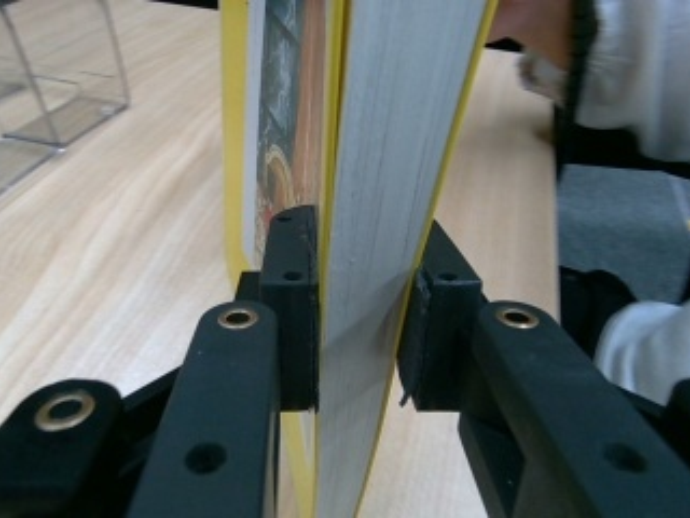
The range from the camera to the spot at (186,83) is 39 cm.
The range from the camera to the spot at (326,437) is 10 cm.
The range from the camera to the spot at (343,145) is 7 cm.
The range from the camera to the spot at (134,91) is 38 cm.
The range from the camera to the spot at (518,346) is 7 cm.
The range from the camera to the spot at (33,208) is 26 cm.
As the crow flies, the spot at (33,208) to the spot at (518,346) is 29 cm.
